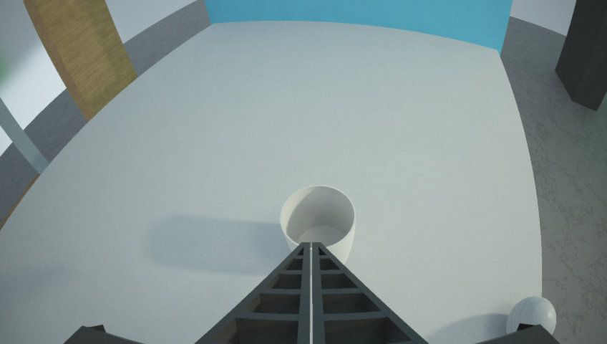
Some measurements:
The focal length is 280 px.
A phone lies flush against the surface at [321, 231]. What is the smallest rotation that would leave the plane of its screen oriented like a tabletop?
0 degrees
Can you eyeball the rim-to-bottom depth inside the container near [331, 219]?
6.3 centimeters
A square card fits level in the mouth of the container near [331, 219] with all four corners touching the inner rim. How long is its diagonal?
5.9 centimeters
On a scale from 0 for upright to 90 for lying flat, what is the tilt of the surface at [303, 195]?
0 degrees
